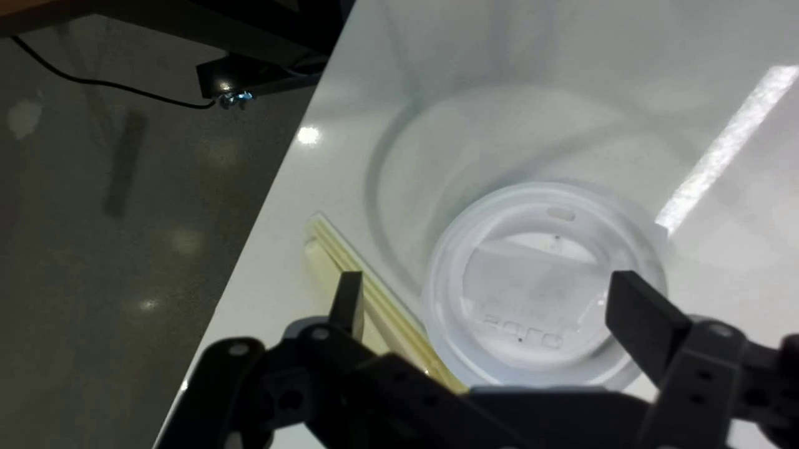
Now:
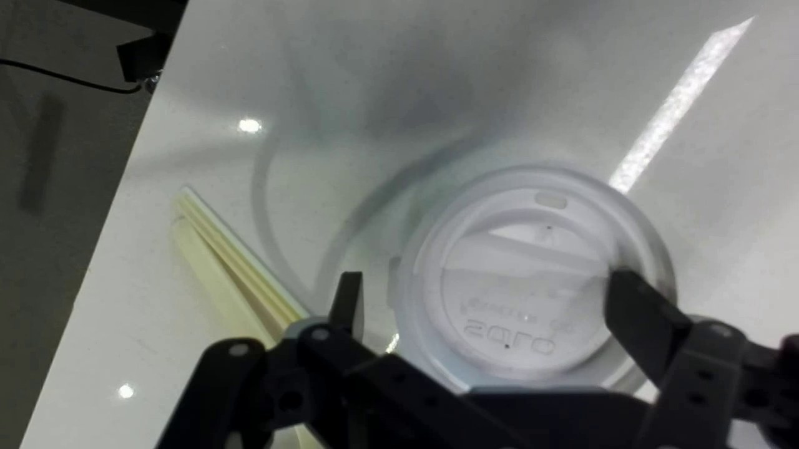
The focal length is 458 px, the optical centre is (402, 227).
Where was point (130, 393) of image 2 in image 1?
hidden
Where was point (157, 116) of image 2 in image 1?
[298, 154]
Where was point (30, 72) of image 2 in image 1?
[117, 90]
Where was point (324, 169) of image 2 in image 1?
[440, 201]
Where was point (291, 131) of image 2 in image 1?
[413, 168]
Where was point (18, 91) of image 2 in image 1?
[107, 107]
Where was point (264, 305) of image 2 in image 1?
[381, 317]
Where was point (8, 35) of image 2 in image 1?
[100, 57]
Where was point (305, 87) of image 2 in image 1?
[427, 131]
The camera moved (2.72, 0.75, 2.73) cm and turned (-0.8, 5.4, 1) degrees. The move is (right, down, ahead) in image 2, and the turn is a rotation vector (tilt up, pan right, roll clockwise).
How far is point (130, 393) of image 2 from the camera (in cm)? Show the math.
Same point in image 1: hidden, so can't triangulate
Depth ≈ 21.2 cm
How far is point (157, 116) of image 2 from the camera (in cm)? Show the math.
Same point in image 1: (298, 154)
Lens distortion: small
Without the rotation = (298, 154) rotated by (0.8, -5.4, -1) degrees = (250, 148)
Disparity in x = 250 - 157 = 93 px
Pixels from centre = 250 - 402 = -152 px
Depth = (focal length × move right - pixels from centre × move ahead) / disparity = (458 × 2.72 - (-152) × 2.73) / 93 = (1245.76 - (-414.96)) / 93 = 1660.72 / 93 = 17.9 cm
